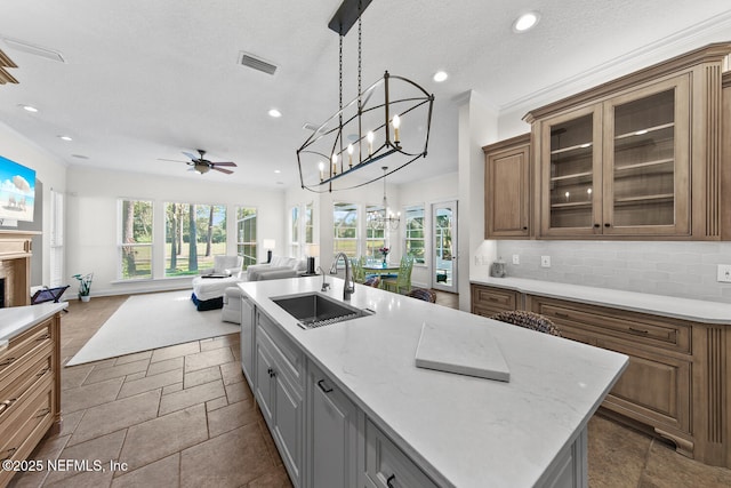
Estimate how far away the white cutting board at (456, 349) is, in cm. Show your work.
Opposite edges: (415, 354), (509, 369)
Actual span ~ 36.6 cm
Span in pixels = sqrt((509 - 415)**2 + (369 - 354)**2) = 95 px
Focal length ~ 260 px
Depth = focal length * actual span / span in pixels = 260 * 36.6 / 95 = 100.2 cm
